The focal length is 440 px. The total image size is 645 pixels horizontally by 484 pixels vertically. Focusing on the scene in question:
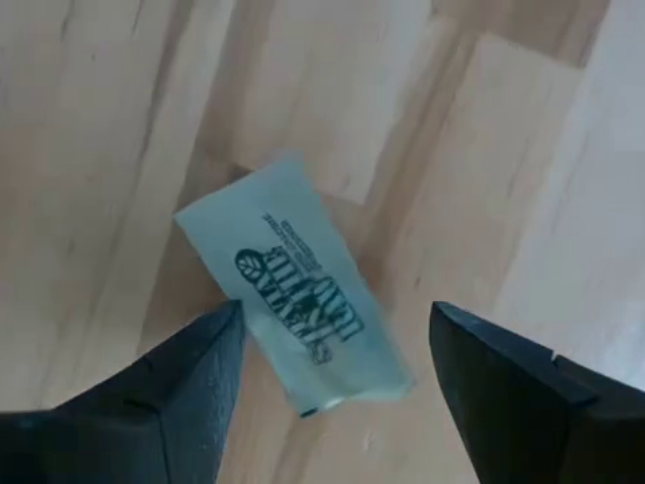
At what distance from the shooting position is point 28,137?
0.323 ft

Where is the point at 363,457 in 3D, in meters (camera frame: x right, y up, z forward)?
(0.011, -0.061, 0.123)

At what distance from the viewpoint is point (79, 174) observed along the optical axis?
0.333ft

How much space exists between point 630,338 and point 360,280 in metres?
0.084

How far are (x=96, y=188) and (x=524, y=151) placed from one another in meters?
0.110

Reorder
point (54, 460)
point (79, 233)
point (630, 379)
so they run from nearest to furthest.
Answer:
point (54, 460) < point (79, 233) < point (630, 379)

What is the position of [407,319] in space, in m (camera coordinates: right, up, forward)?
(0.023, -0.021, 0.120)

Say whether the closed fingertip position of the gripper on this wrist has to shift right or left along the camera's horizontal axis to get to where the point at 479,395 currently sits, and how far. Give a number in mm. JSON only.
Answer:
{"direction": "right", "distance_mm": 25}

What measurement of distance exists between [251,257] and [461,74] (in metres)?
0.071

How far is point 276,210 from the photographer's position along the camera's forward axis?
108 mm

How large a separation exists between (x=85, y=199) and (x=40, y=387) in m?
0.050

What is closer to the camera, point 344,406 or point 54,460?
point 54,460

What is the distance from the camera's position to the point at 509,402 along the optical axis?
0.074m

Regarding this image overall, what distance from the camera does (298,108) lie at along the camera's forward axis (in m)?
0.108

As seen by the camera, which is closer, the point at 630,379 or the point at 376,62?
the point at 376,62

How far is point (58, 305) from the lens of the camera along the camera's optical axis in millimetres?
104

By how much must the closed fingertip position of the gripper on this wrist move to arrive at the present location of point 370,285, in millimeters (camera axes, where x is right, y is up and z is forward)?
(8, 7, 7)

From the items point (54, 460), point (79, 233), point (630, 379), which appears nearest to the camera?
point (54, 460)

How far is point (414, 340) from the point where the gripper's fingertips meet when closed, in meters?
0.025

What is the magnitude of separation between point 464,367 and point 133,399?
0.205 feet

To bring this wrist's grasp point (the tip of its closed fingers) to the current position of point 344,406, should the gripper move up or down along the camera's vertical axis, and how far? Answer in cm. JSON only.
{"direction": "down", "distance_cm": 2.6}

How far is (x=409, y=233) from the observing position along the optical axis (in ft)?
0.382

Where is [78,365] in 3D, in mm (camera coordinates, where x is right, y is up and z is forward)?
(-62, -31, 107)

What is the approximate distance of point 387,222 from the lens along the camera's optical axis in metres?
0.115

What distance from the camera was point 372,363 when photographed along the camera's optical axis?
0.373ft

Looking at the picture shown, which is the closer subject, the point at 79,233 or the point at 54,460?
the point at 54,460
